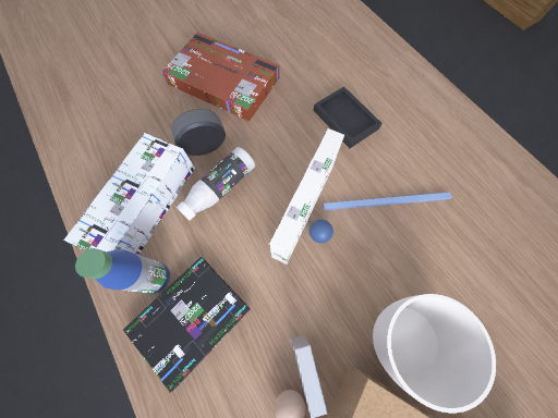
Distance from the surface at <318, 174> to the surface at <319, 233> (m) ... 0.093
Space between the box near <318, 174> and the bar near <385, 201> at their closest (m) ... 0.013
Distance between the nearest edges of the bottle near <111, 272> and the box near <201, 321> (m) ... 0.009
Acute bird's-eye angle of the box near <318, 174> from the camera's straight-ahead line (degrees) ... 27
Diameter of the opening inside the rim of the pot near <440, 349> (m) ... 0.111
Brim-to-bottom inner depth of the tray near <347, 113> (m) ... 0.010
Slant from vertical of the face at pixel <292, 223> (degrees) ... 89
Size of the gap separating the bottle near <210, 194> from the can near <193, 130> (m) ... 0.029
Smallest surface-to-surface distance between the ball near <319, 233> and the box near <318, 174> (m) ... 0.008
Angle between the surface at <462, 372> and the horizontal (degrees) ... 84
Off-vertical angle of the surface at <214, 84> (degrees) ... 90
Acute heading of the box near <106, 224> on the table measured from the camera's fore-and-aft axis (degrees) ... 26
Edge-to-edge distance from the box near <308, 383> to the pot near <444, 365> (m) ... 0.083
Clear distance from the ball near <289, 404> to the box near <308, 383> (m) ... 0.006
